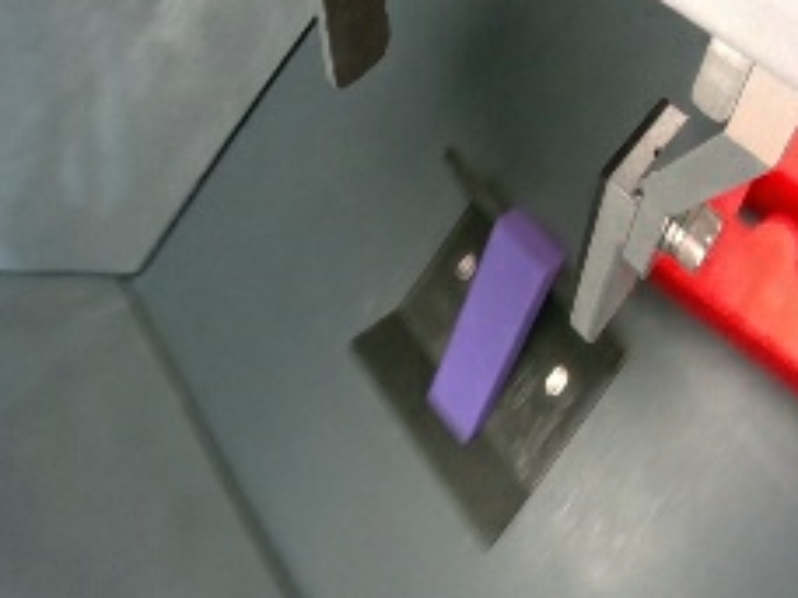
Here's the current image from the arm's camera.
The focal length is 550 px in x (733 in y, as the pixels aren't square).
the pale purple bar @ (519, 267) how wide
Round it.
About 3 centimeters across.
